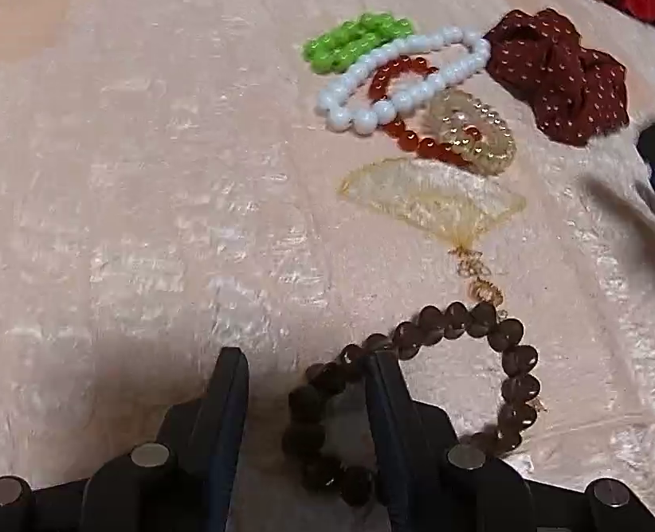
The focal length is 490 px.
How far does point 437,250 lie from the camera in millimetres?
163

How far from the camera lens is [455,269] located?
0.161 meters

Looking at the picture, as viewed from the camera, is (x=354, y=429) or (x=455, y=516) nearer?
(x=455, y=516)

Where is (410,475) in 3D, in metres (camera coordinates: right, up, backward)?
(0.014, -0.034, -0.074)

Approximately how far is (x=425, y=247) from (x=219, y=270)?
0.225 ft

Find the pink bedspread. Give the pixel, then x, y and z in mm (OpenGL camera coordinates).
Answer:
(120, 224), at (-65, 13, -144)

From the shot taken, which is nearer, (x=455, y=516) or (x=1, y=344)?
(x=455, y=516)

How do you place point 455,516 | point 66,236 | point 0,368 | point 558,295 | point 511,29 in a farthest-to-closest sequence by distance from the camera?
point 511,29, point 558,295, point 66,236, point 0,368, point 455,516

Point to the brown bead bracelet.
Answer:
[408,340]

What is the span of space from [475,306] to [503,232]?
1.49 inches

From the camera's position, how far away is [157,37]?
198 mm

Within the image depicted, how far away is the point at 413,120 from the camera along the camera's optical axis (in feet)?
0.648

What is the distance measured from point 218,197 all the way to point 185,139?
30 millimetres

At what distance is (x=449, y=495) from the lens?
0.070 m

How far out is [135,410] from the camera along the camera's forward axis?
0.116 meters

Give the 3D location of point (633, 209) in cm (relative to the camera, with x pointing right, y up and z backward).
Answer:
(14.8, 2.6, -20.3)

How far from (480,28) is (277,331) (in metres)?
0.233

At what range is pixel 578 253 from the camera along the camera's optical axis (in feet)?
0.584

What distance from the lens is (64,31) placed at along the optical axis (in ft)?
0.629
